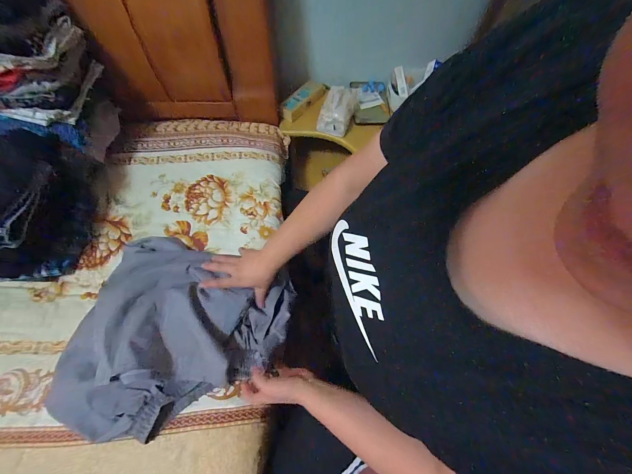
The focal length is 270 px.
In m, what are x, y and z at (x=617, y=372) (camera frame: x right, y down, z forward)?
(0.157, 0.070, 0.141)

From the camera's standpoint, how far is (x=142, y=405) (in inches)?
17.79

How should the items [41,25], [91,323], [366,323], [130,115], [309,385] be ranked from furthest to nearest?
[130,115] → [41,25] → [91,323] → [309,385] → [366,323]

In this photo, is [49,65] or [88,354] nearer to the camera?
[88,354]

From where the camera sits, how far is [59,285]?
0.590 m

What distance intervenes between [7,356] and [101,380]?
0.234 metres

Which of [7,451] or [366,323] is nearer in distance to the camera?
[366,323]

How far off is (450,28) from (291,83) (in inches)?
18.38

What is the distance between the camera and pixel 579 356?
153 millimetres

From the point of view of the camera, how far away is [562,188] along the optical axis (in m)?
0.173

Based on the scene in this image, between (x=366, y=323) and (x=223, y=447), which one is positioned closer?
(x=366, y=323)

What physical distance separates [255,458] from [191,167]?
65.0cm

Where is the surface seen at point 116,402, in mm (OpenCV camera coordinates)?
(-328, 272, 445)

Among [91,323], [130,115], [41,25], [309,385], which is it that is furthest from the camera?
[130,115]

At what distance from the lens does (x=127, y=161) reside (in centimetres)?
71.7

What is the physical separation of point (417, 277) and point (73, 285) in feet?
2.329

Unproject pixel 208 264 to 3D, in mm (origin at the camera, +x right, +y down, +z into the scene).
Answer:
(-218, 56, 551)

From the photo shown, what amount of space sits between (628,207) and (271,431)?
559mm

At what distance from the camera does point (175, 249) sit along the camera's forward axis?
0.571m

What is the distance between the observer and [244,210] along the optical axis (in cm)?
66.5

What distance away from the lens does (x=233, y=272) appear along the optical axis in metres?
0.532

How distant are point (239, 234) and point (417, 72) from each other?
2.500ft

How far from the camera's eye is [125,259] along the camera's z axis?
554 mm
